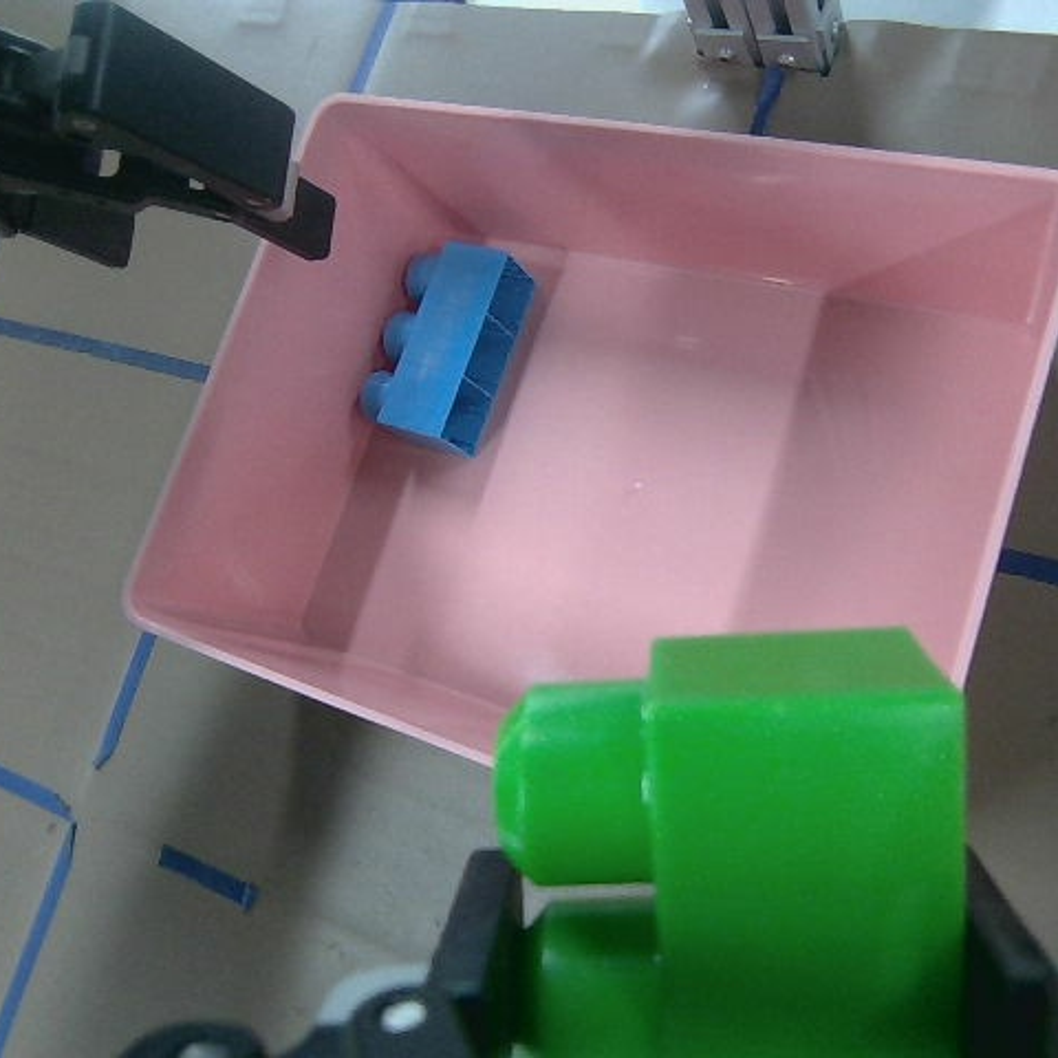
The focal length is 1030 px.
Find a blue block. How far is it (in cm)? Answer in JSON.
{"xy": [450, 351], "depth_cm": 47.6}
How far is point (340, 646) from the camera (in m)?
0.495
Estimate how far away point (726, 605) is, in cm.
44.0
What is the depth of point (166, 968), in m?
0.489
